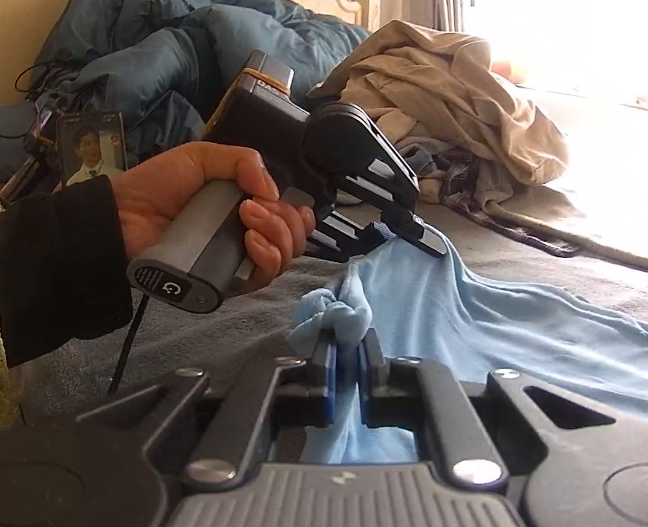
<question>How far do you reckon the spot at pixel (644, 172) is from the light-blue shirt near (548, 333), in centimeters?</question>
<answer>About 86.4 cm.</answer>
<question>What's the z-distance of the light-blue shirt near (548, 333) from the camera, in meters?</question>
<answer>About 0.322 m.</answer>
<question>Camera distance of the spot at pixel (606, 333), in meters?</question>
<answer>About 0.315 m.</answer>
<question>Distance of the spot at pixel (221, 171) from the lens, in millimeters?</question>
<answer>About 217 mm.</answer>
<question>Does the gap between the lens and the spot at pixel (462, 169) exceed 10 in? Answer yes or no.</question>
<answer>Yes.</answer>
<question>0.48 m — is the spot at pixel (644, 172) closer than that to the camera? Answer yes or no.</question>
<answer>No.</answer>
